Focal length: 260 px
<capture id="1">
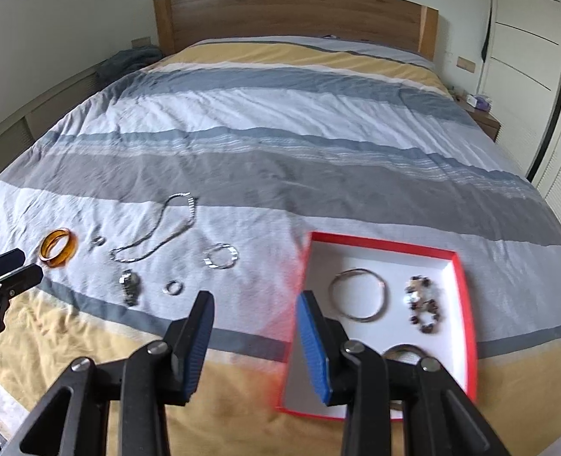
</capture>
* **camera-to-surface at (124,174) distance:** 17.7 inches
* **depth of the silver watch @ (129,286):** 11.2 inches
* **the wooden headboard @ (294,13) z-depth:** 47.1 inches
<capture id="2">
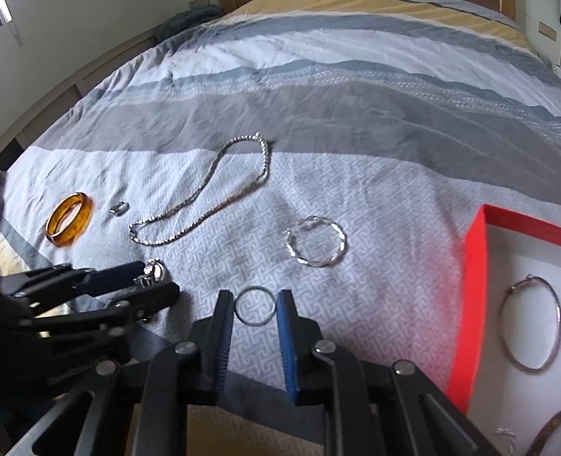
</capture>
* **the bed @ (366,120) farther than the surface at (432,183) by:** 2.4 inches
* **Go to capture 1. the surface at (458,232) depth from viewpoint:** 14.2 inches
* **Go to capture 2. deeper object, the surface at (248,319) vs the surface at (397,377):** the surface at (248,319)
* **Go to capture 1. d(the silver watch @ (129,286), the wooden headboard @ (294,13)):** 65.6 inches
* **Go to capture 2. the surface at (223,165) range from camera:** 9.4 inches
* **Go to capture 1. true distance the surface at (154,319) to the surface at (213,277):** 3.4 inches
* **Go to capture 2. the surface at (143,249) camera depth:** 7.6 inches
